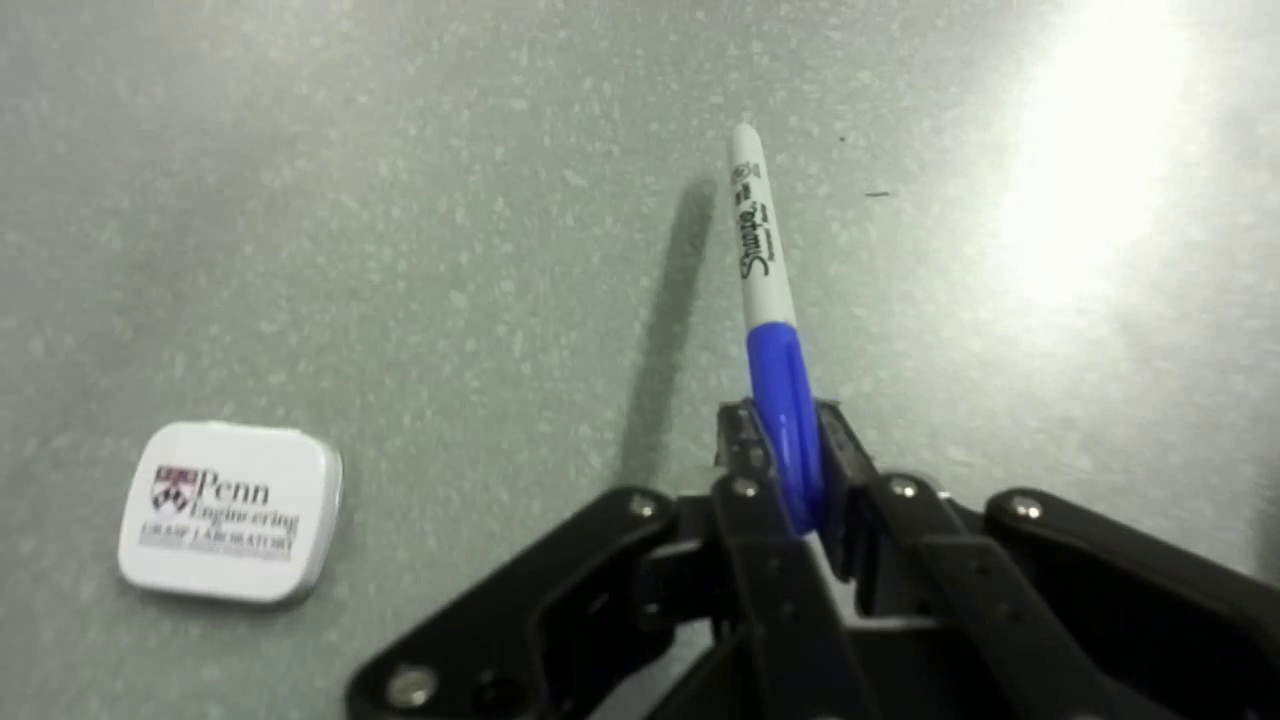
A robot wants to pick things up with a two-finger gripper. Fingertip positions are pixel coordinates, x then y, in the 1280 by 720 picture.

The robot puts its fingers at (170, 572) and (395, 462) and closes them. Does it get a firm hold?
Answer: No

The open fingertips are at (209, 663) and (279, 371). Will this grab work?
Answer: Yes

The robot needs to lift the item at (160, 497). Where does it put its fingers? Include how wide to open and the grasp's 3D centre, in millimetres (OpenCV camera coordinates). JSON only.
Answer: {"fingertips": [[120, 503], [370, 519]], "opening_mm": 81, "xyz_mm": [-125, 46, 229]}

